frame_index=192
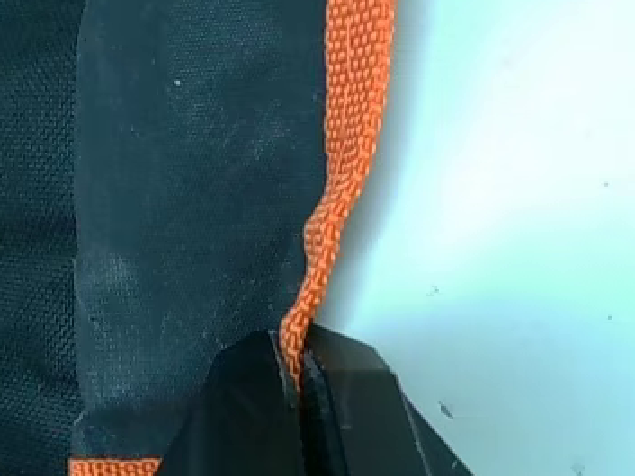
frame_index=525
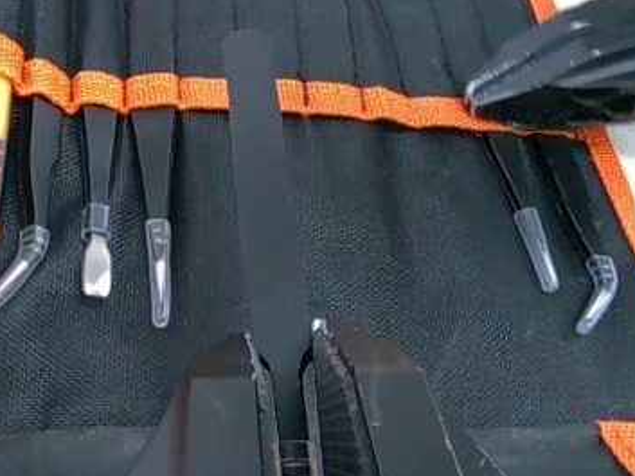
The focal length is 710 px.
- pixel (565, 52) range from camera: 7.9 inches
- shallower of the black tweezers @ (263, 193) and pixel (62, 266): The black tweezers @ (263, 193)
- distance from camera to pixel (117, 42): 7.5 inches
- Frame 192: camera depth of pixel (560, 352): 3.9 inches
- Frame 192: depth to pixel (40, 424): 4.3 inches
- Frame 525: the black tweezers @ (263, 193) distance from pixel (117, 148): 3.1 inches
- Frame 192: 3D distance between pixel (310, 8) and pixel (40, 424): 3.0 inches
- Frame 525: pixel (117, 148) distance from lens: 7.0 inches
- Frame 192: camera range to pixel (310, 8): 4.0 inches
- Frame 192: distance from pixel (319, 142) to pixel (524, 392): 1.7 inches
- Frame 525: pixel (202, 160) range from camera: 7.1 inches
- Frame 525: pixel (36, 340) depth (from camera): 5.7 inches
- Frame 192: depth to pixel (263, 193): 4.0 inches
